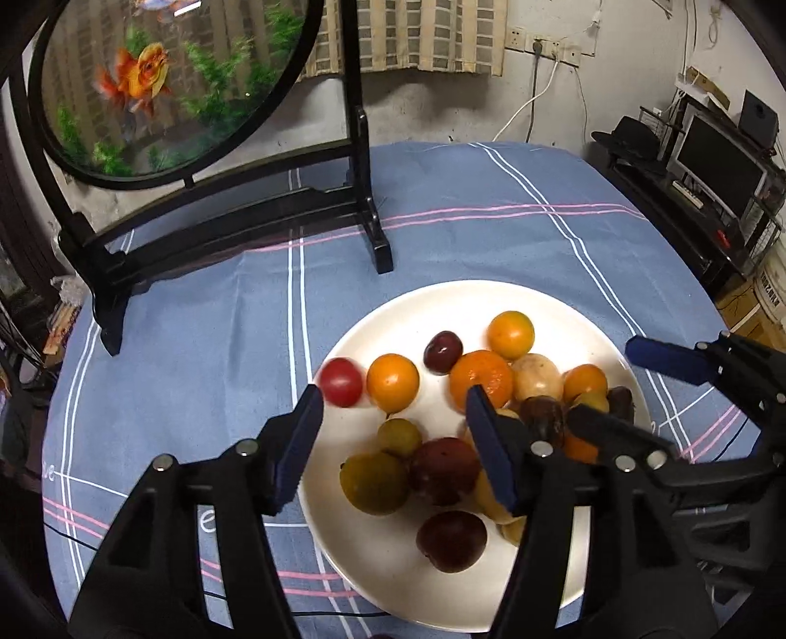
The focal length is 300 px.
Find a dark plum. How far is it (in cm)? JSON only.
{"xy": [443, 353], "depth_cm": 20.5}
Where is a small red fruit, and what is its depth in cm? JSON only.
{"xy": [342, 382], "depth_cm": 17.9}
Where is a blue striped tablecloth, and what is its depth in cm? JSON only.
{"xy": [207, 344], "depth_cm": 23.8}
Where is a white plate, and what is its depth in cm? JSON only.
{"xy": [491, 300], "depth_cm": 23.6}
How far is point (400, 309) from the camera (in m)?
0.23
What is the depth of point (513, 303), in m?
0.23
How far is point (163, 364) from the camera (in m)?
0.23
